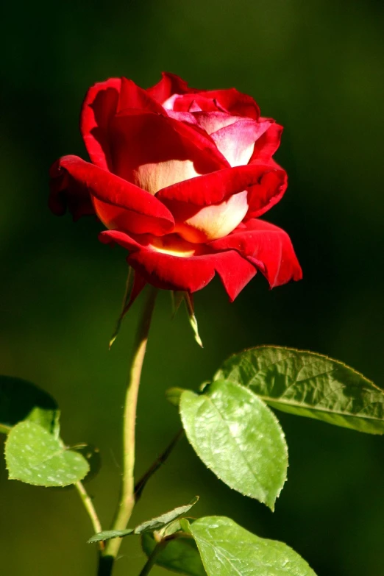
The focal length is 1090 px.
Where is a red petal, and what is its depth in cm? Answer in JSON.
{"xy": [184, 267], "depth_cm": 35.9}
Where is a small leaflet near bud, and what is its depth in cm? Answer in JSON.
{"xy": [128, 299], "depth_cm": 38.0}
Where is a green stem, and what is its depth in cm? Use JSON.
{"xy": [129, 432], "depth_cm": 38.3}
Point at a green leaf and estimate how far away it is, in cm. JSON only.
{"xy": [236, 439], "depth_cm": 37.3}
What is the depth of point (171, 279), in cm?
35.5
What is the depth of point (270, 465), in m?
0.37
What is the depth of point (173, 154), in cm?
37.4
